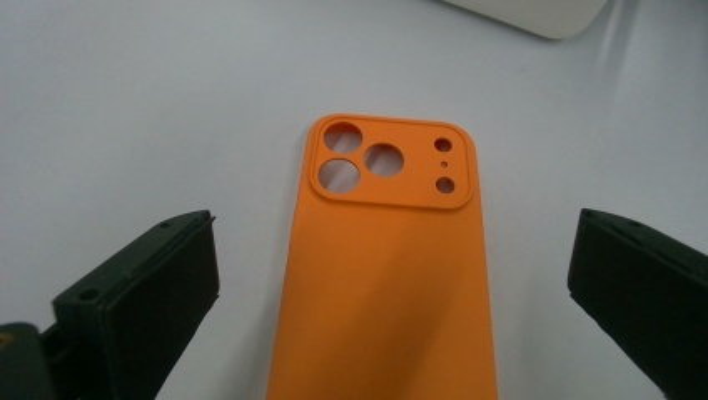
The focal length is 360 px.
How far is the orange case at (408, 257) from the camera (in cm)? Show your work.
Actual span ~ 7.3 cm
Endpoints: (289, 257), (483, 257)
Span in pixels = 483 - 289 = 194 px
Distance = focal length * actual span / span in pixels = 360 * 7.3 / 194 = 13.5 cm
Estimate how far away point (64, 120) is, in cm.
17.2
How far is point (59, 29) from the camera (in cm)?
19.9
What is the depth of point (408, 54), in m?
0.20
